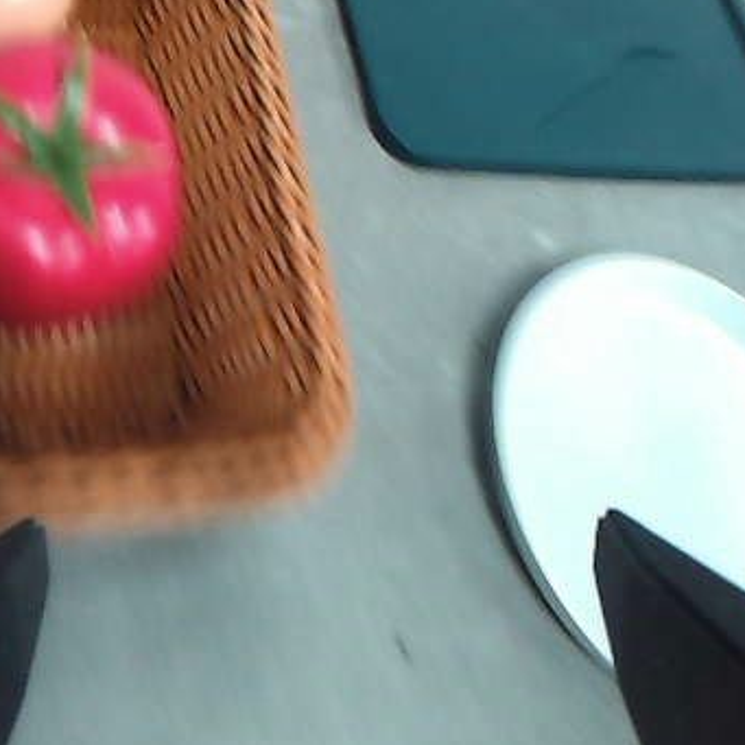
What is the depth gap between the gripper fingertips and the tomato, along the approach direction only? Reply in plain English.
The tomato is 15.4 cm ahead.
Follow the gripper's pointing line: does it get within 3.9 cm of the tomato? (yes/no)
No.
Is the separation between the white plate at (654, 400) and the tool tip below 62 cm? (yes/no)
Yes.
